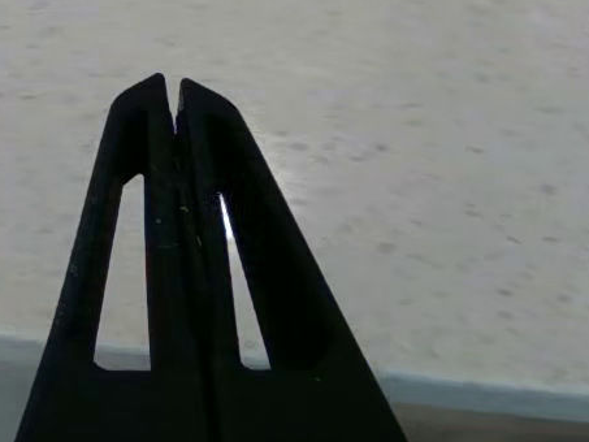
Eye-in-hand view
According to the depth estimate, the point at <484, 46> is 30.8 cm from the camera.
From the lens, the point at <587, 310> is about 27.9 cm away.
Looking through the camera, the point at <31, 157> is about 26.6 cm away.
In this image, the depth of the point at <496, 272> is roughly 27.8 cm.
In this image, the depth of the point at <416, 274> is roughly 27.3 cm.
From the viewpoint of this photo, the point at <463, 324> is 27.0 cm away.
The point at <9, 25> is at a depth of 28.1 cm.
